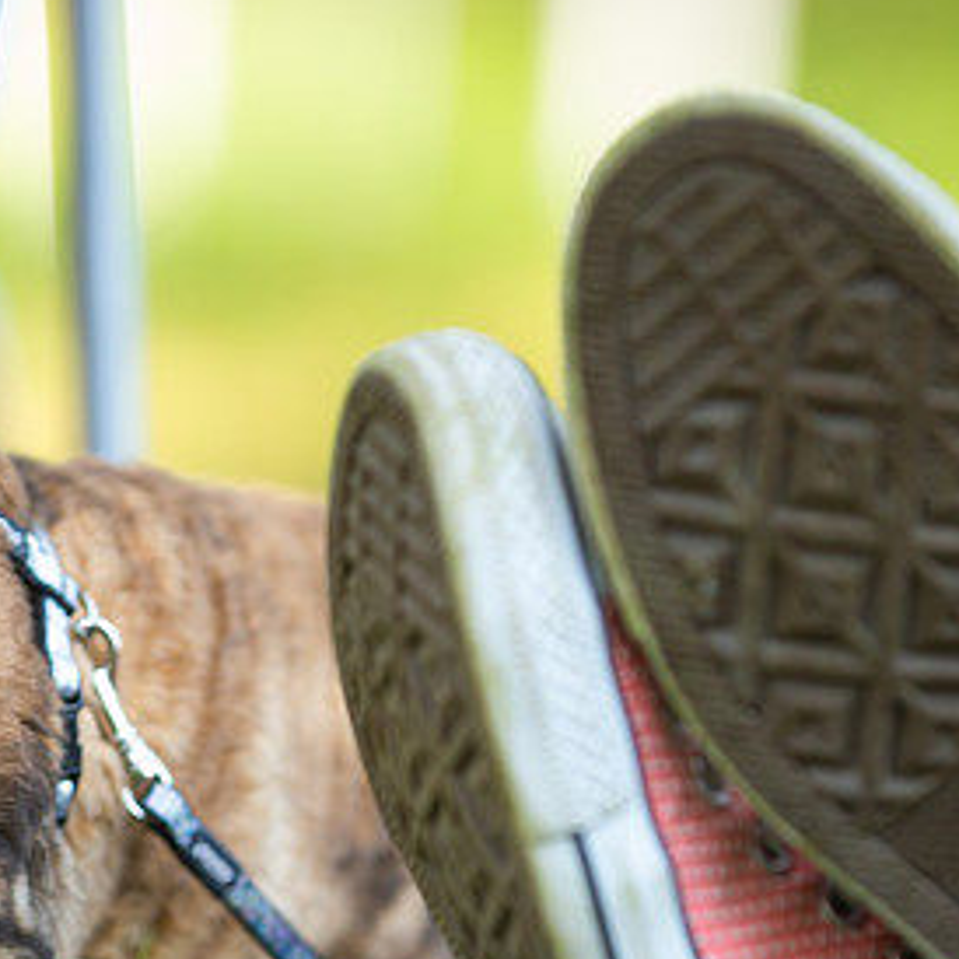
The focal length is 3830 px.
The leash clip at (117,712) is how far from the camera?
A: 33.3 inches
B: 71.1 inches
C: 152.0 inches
A
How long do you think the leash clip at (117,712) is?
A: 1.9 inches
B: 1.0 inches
A
